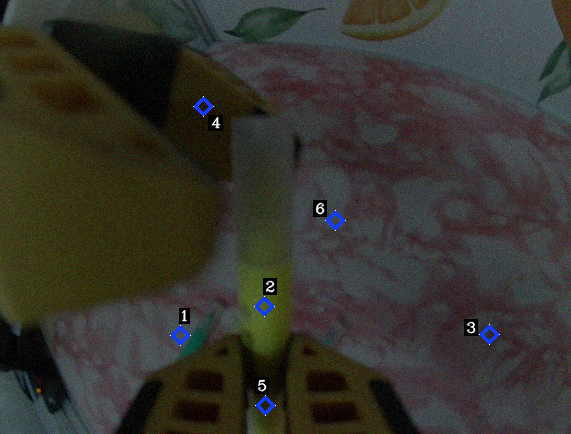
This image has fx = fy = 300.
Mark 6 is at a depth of 30 centimetres.
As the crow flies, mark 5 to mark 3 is 22 centimetres.
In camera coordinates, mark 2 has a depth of 7 centimetres.
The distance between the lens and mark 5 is 8 centimetres.
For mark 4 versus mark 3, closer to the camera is mark 4.
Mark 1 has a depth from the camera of 28 centimetres.
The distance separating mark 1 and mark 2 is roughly 25 centimetres.
